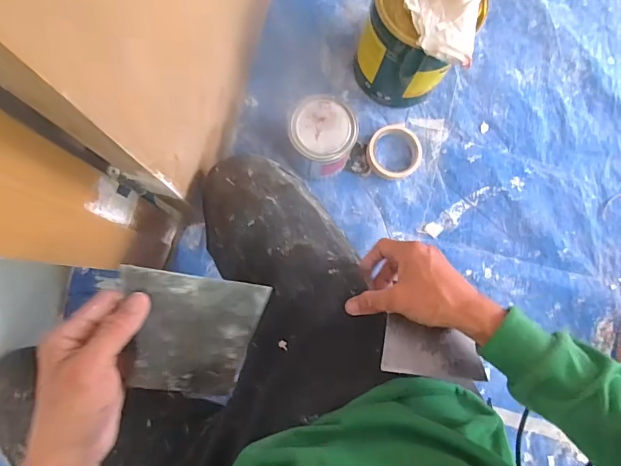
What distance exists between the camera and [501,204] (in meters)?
0.785

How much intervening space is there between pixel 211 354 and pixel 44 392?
0.376 feet

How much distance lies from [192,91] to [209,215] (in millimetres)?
164

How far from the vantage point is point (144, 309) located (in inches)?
12.64

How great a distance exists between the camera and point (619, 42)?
84.1 cm

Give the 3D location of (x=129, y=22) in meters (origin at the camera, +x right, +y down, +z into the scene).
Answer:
(-0.136, -0.157, 0.328)

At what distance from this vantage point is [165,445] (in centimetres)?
48.2

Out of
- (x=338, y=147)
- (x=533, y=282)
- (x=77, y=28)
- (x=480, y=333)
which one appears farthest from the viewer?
(x=533, y=282)

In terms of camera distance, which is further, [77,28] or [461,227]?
[461,227]

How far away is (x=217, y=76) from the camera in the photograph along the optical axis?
0.575 metres

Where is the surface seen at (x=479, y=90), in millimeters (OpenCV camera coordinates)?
(313, -265, 814)

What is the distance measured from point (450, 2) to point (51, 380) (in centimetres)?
62.1

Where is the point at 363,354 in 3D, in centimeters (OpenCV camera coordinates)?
(5.5, 12.5, 45.3)

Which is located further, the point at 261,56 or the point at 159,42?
the point at 261,56

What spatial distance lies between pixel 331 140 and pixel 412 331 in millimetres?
332

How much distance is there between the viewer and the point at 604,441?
33.5 cm

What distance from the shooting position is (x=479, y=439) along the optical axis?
418mm

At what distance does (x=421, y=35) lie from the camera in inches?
23.47

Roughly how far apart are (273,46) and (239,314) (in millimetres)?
597

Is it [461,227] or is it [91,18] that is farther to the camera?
[461,227]

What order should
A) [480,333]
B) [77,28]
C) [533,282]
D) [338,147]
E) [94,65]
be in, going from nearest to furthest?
[77,28] < [94,65] < [480,333] < [338,147] < [533,282]

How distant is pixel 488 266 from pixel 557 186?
0.198m

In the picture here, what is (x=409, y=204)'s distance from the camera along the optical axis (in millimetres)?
778
